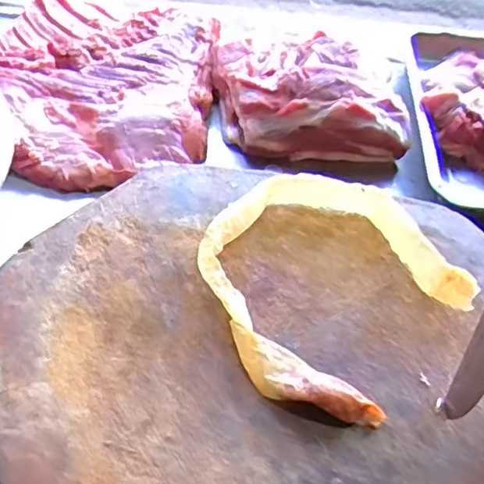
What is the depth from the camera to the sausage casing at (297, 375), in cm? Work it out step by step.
Edge pixels: (197, 266), (385, 414)
Real size parallel to the image plane ≈ 19.7 cm
Size in pixels = √((385 − 197)² + (414 − 266)²) = 239 px
Focal length ≈ 580 px
Distance from the camera = focal length × real size / size in pixels = 580 × 19.7 / 239 = 47.8 cm
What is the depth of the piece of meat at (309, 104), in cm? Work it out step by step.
Edge pixels: (219, 104), (405, 104)
Real size parallel to the image plane ≈ 25.3 cm
Size in pixels = 405 − 219 = 186 px
Distance from the camera = focal length × real size / size in pixels = 580 × 25.3 / 186 = 78.9 cm
